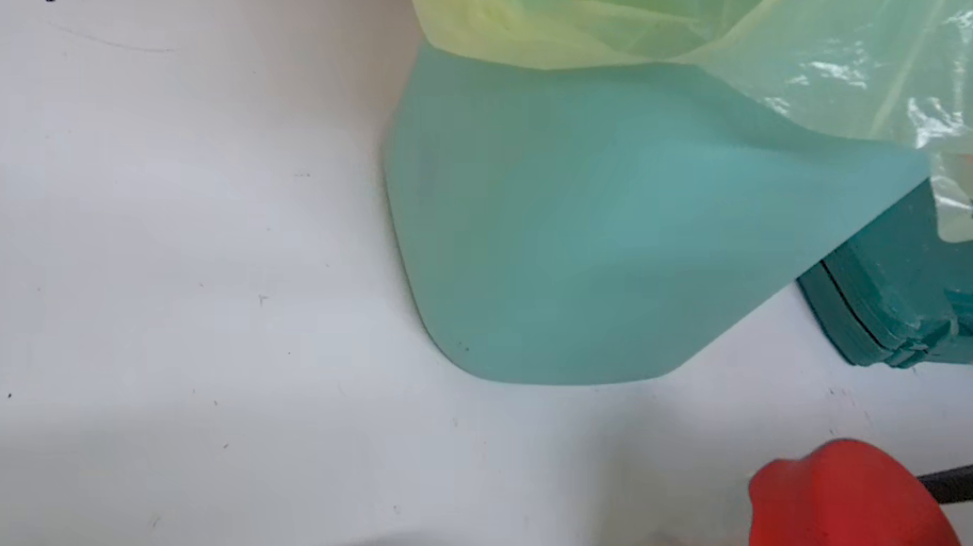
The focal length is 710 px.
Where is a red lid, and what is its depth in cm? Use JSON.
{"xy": [855, 542], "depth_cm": 23.8}
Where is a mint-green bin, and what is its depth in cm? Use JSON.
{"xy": [756, 10], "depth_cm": 19.0}
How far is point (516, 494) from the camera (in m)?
0.335
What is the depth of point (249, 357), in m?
0.321
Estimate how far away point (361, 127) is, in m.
0.447
